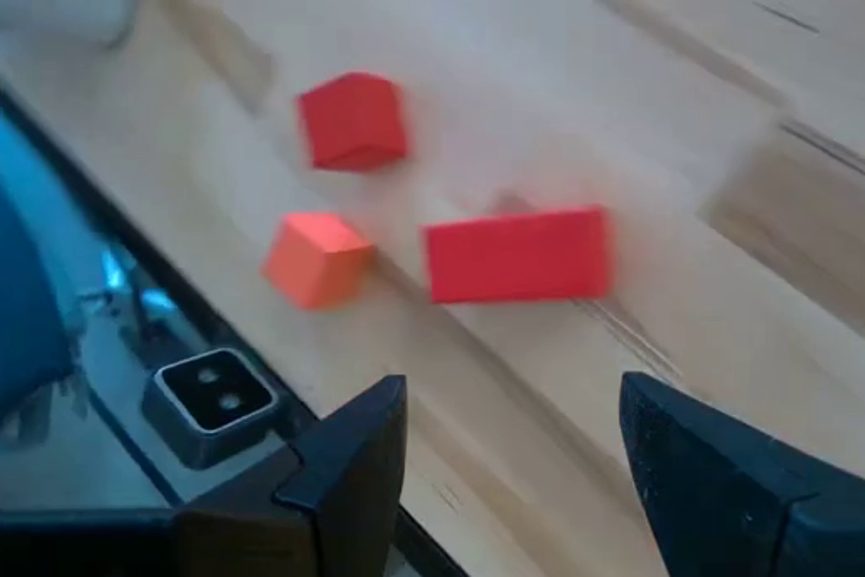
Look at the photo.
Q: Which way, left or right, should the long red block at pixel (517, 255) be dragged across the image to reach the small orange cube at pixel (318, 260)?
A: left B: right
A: A
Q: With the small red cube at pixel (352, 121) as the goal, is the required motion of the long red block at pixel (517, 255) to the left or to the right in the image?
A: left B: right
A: A
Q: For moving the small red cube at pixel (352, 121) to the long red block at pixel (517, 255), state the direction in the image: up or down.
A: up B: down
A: B
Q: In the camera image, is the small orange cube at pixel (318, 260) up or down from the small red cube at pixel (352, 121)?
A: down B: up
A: A
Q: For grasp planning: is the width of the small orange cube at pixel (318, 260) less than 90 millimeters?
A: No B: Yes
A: B
